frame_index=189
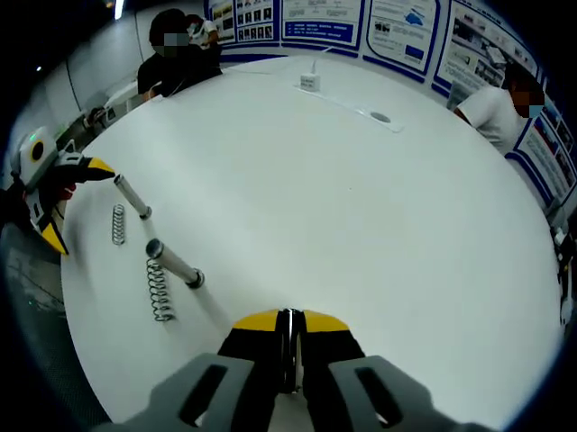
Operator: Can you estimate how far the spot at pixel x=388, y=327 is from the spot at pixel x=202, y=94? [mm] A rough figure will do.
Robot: 562
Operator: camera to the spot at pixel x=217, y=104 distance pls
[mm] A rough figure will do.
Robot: 307
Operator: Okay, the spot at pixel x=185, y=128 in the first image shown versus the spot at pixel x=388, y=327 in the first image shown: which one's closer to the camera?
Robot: spot at pixel x=388, y=327 in the first image shown
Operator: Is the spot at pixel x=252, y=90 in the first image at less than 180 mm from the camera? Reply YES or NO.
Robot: NO
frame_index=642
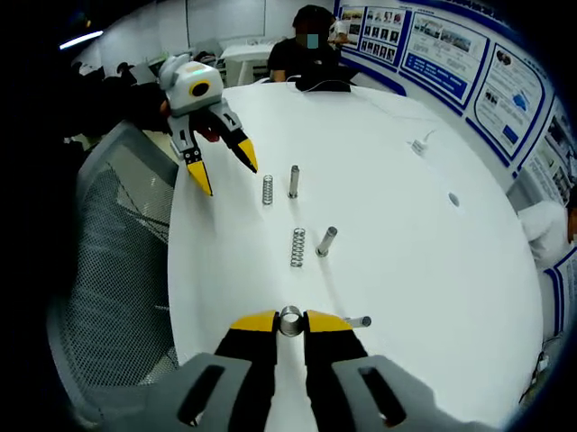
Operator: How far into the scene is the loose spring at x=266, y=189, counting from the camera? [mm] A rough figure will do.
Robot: 295
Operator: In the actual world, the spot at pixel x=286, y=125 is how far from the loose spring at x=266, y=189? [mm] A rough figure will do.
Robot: 220
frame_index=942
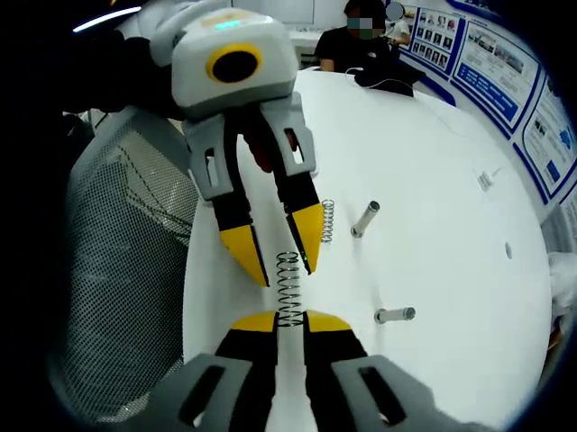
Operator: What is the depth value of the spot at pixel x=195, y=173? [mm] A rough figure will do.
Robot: 110
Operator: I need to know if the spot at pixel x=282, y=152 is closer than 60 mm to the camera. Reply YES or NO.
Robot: NO
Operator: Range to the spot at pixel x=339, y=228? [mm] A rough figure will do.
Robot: 221
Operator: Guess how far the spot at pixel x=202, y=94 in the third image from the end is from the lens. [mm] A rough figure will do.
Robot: 363
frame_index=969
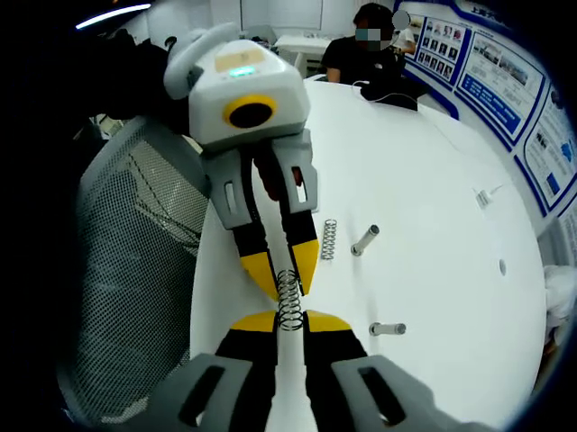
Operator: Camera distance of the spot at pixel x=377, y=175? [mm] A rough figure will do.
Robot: 300
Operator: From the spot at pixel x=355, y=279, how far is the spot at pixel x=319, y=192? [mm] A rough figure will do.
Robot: 135
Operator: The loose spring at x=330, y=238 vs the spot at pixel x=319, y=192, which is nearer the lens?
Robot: loose spring at x=330, y=238
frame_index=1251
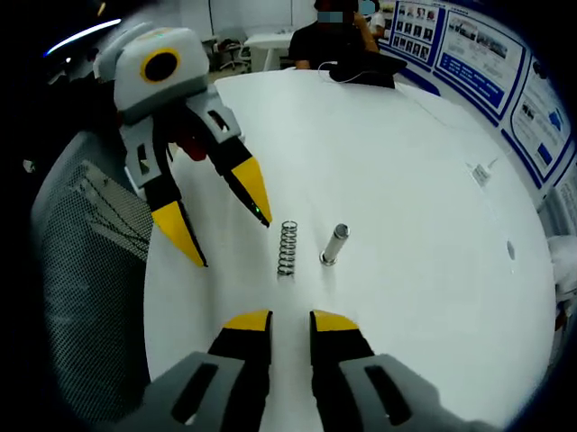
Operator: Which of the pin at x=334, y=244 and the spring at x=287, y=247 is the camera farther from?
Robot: spring
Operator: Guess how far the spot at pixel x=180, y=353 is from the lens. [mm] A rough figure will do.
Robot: 128
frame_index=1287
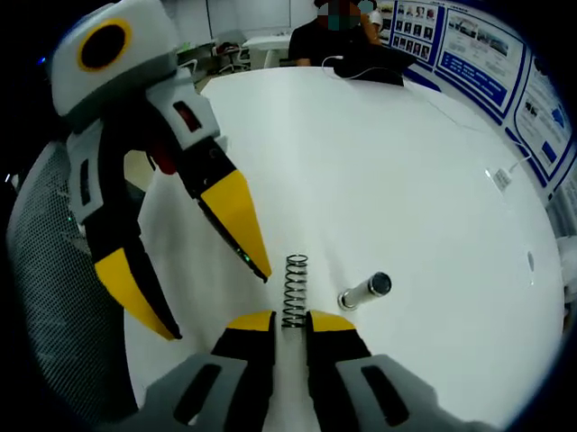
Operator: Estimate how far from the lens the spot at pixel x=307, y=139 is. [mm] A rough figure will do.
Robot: 218
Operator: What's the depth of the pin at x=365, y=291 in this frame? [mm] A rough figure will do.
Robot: 81
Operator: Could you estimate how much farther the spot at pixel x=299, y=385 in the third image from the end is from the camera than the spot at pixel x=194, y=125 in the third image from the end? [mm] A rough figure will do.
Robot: 67
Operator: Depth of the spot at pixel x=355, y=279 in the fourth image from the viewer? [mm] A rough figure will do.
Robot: 214
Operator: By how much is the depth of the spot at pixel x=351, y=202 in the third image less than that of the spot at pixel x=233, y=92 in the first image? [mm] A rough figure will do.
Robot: 109
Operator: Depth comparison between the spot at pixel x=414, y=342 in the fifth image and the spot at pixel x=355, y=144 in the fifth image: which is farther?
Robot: spot at pixel x=355, y=144 in the fifth image
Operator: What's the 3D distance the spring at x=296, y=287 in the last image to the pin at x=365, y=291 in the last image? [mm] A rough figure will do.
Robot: 60
